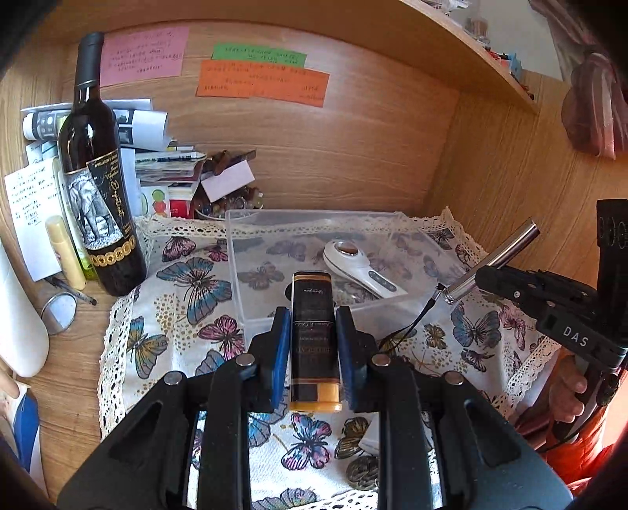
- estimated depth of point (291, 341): 11 cm.
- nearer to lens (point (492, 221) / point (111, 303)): Point (111, 303).
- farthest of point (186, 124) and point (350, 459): Point (186, 124).
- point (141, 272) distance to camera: 24 cm.
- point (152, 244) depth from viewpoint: 27 cm.
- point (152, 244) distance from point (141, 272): 5 cm.
